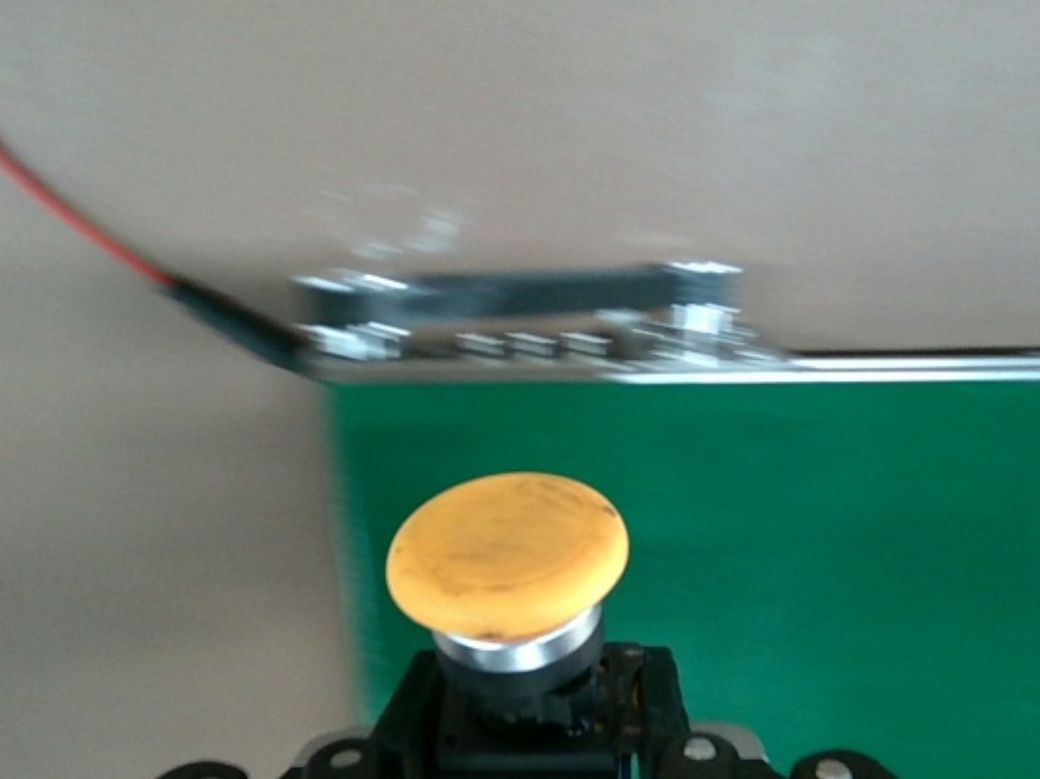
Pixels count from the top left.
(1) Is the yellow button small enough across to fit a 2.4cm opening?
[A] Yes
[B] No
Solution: [B] No
